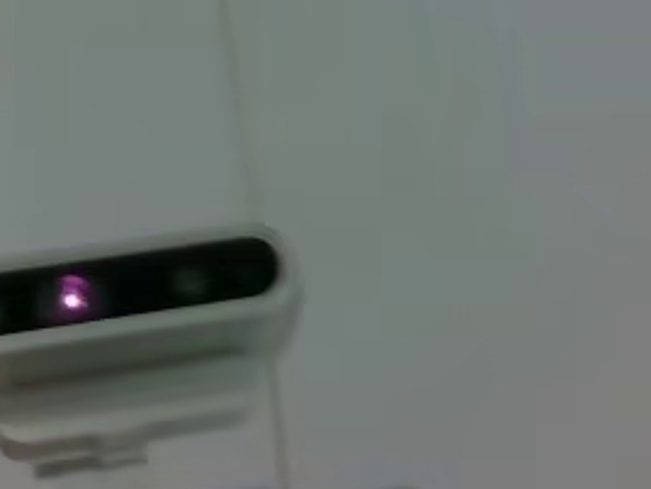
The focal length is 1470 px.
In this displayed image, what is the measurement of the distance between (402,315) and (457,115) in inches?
4.51

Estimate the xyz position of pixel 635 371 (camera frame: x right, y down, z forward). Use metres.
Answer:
(0.171, 0.069, 0.838)

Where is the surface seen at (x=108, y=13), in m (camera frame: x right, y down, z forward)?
(-0.118, -0.125, 0.789)

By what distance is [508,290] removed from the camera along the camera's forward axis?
827 millimetres

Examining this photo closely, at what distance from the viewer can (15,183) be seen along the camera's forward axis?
0.784 m

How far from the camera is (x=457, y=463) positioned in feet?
2.708

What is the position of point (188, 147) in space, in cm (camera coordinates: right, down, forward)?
(-7.5, -5.3, 79.7)

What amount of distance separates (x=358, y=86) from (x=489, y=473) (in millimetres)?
223

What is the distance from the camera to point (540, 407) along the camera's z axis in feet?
2.728

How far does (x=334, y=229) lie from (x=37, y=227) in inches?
6.36

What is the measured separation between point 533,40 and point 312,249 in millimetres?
171

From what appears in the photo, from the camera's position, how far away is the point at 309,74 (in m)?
0.807

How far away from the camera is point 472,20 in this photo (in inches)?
32.23

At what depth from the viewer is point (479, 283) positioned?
82.5 cm

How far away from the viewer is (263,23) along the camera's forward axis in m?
0.802

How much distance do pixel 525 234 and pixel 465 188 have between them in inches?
1.67

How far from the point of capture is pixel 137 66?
791 millimetres

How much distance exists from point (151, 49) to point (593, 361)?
11.76 inches
